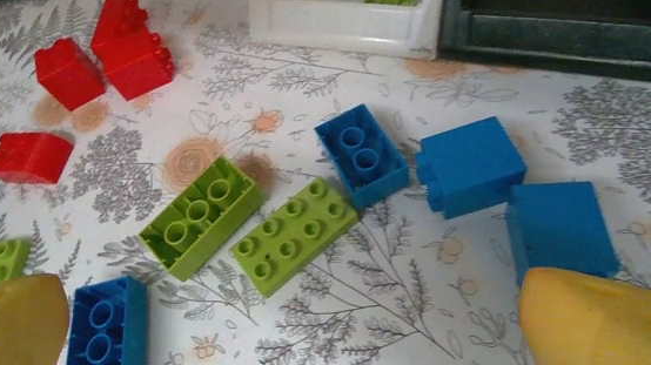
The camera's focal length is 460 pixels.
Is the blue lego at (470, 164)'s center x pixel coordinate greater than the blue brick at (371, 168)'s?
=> yes
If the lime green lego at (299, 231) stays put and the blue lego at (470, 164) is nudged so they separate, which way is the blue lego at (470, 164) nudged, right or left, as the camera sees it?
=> right
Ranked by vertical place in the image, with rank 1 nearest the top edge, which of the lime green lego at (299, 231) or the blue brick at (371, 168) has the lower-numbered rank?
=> the blue brick
